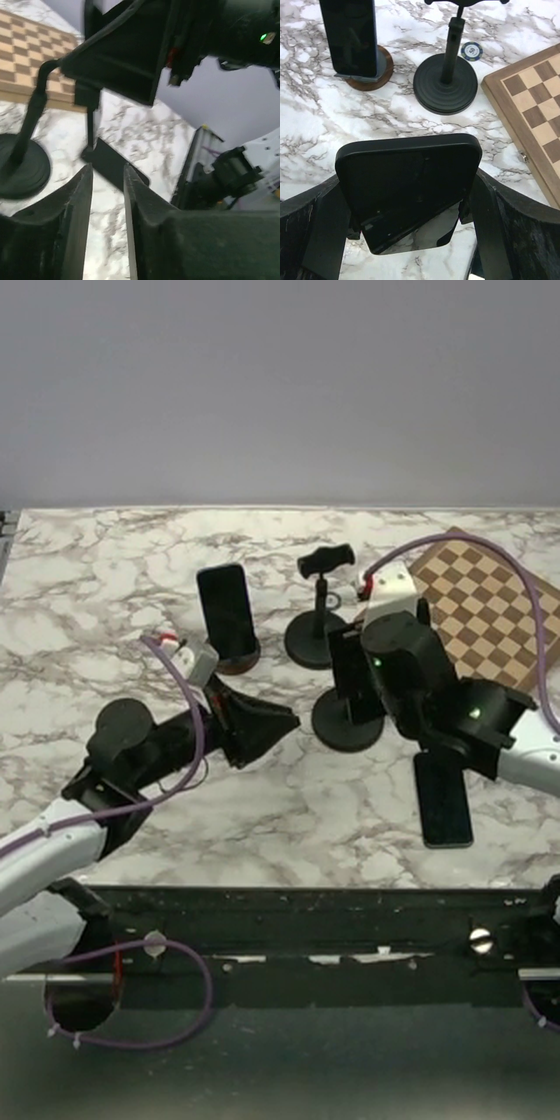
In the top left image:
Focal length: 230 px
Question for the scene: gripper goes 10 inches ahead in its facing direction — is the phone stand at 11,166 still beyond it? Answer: No
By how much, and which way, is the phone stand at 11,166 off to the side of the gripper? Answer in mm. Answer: 147 millimetres to the left
